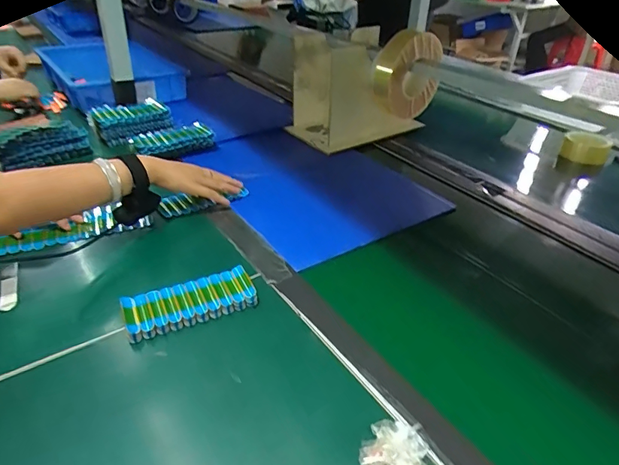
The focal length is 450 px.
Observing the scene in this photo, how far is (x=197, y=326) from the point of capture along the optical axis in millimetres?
530

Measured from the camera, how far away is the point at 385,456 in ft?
1.26

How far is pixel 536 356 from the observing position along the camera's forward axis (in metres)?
0.69

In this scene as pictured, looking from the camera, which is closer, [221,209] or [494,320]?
[494,320]

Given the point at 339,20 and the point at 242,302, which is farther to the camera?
the point at 339,20

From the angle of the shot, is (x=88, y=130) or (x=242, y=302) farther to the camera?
(x=88, y=130)

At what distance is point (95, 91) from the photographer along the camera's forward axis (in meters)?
1.01

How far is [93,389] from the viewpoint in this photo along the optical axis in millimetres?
468

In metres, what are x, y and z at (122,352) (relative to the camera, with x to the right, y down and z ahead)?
(-0.208, 0.133, 0.501)

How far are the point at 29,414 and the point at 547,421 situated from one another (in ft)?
2.26

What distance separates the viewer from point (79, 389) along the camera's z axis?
0.47 m

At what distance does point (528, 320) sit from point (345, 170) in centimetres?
43.8

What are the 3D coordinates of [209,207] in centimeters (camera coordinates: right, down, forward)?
(-16.8, -4.3, 75.1)

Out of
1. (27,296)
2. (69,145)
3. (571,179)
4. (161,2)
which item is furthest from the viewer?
(161,2)

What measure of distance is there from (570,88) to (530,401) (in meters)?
1.06

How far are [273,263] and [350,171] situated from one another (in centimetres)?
35.3

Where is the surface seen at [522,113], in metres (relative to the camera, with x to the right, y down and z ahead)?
(0.613, -0.341, 1.291)

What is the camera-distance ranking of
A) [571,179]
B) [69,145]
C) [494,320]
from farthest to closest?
[571,179] → [69,145] → [494,320]

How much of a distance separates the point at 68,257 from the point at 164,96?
69.2 centimetres

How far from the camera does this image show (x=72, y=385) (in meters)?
0.47

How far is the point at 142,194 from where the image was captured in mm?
647

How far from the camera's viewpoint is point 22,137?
0.83 metres

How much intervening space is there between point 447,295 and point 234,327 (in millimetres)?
317
